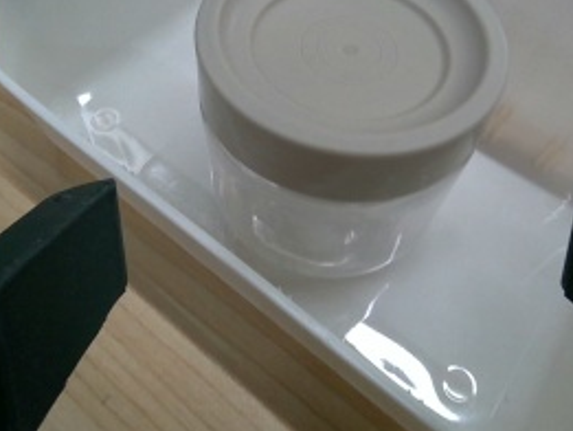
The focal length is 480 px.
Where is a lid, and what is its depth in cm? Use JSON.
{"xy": [350, 38], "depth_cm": 12.7}
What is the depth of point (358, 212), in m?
0.119
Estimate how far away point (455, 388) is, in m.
0.159
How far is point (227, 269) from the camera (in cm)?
13.3
